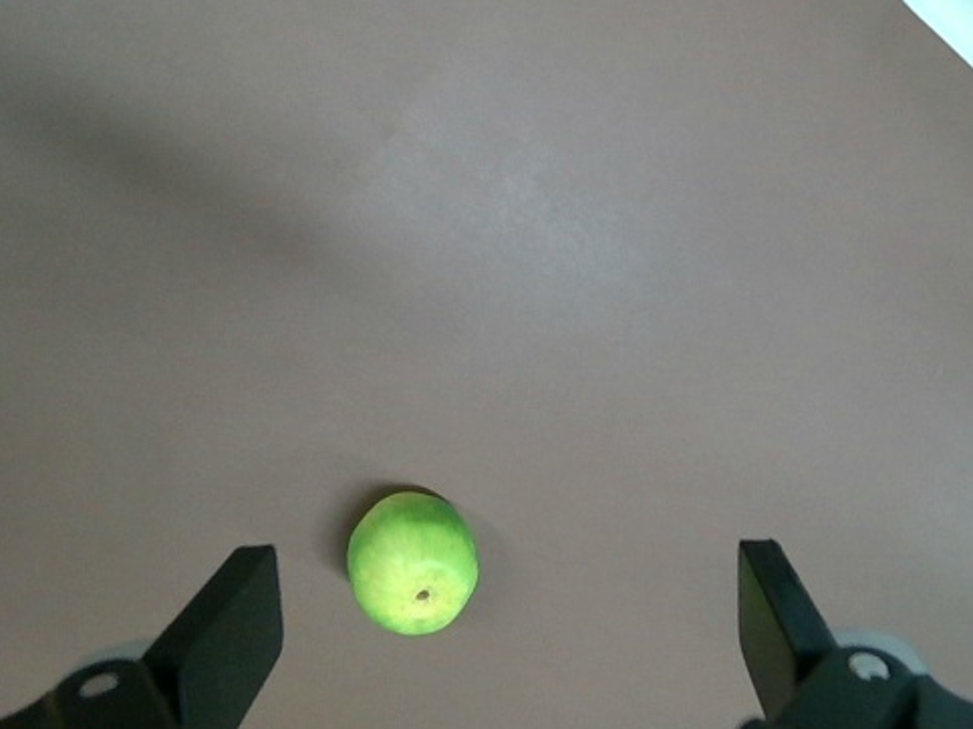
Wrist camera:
grip width for the green apple (m): 0.075
